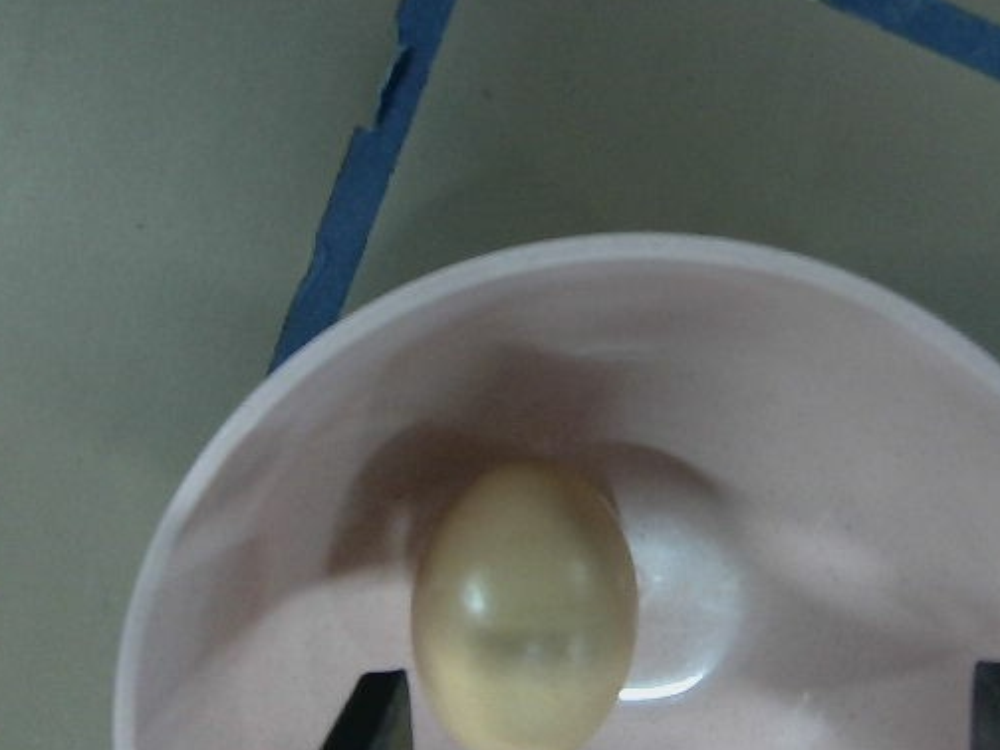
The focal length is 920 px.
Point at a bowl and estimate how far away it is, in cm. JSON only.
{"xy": [860, 516], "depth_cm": 18.0}
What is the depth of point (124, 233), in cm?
18.7
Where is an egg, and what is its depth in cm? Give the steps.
Location: (524, 588)
Opposite edges: (413, 616), (635, 616)
Apparent size = 635 − 413 = 222 px
Physical size ≈ 4.0 cm
Distance = focal length × physical size / apparent size = 920 × 4.0 / 222 = 16.6 cm
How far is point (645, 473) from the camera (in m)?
0.186
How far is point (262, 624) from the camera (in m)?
0.153
